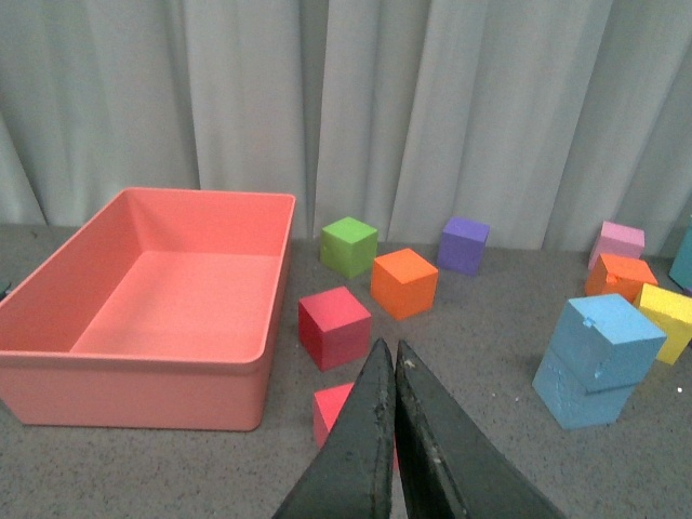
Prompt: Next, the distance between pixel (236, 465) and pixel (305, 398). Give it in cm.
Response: roughly 9.4 centimeters

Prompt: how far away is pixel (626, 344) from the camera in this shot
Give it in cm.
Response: roughly 36.1 centimeters

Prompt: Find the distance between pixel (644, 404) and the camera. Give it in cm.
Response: roughly 46.2 centimeters

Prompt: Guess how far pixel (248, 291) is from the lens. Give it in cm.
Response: roughly 59.2 centimeters

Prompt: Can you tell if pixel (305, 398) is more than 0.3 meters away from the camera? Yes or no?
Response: yes

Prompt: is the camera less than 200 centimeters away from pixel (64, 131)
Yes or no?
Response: yes

